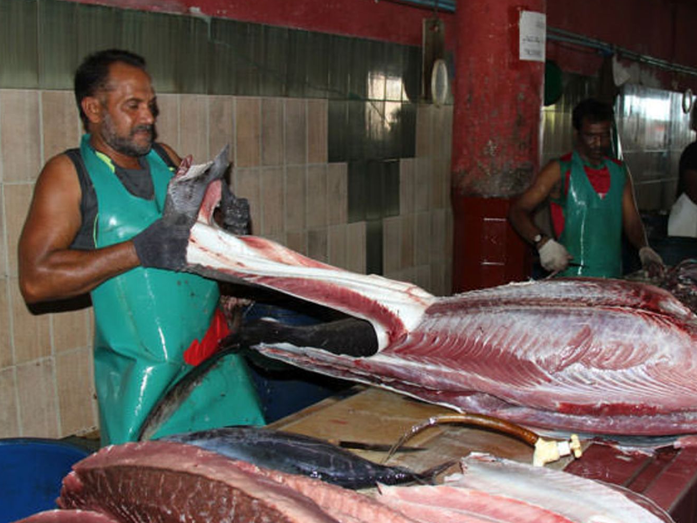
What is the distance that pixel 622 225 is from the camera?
4798 millimetres

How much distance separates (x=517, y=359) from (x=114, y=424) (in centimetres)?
135

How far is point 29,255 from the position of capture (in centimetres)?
247

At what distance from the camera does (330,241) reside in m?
5.36

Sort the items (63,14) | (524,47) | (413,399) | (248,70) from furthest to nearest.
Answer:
(524,47), (248,70), (63,14), (413,399)

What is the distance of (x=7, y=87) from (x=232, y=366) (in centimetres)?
171

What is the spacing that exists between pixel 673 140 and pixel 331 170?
8.51 meters

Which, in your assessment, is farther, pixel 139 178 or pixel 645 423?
pixel 139 178

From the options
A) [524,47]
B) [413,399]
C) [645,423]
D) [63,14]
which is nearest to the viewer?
[645,423]

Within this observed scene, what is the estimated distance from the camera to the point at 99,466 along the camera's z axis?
1.38 m

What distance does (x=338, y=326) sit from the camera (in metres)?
2.12

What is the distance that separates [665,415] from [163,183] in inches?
69.2

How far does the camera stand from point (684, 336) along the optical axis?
6.09ft

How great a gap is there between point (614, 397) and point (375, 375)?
0.62 m

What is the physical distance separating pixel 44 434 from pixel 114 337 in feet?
4.72

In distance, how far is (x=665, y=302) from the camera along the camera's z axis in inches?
78.5

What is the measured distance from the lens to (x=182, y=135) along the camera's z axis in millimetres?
4197

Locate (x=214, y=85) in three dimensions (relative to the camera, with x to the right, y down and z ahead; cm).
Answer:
(-75, -99, 438)

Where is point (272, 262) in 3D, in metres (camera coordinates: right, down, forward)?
(-0.20, 0.00, 2.11)

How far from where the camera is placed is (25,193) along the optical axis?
3.54 metres

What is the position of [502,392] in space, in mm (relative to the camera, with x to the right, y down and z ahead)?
(395, 335, 1975)

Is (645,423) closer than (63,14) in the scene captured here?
Yes

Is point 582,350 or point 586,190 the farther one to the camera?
point 586,190
